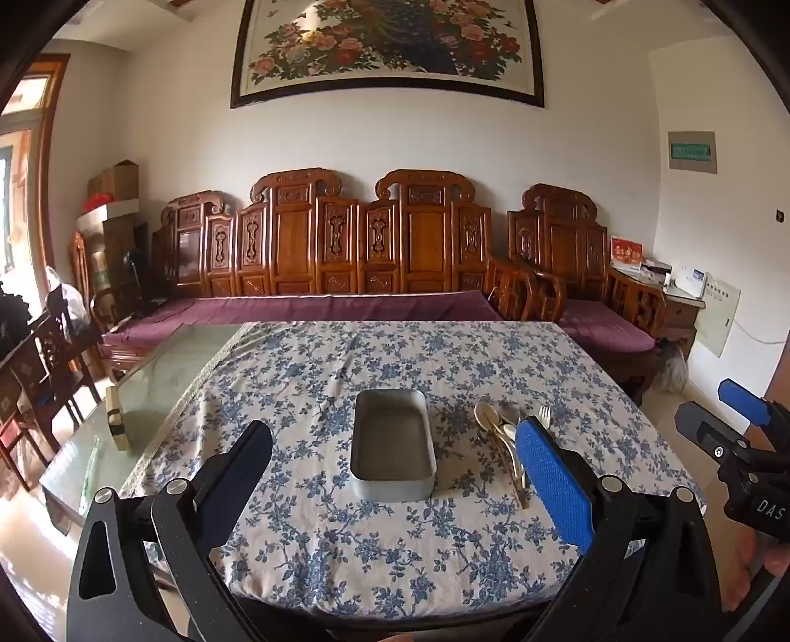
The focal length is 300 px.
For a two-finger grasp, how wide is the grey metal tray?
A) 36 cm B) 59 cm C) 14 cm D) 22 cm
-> C
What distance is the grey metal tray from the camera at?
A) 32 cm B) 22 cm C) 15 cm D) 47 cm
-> D
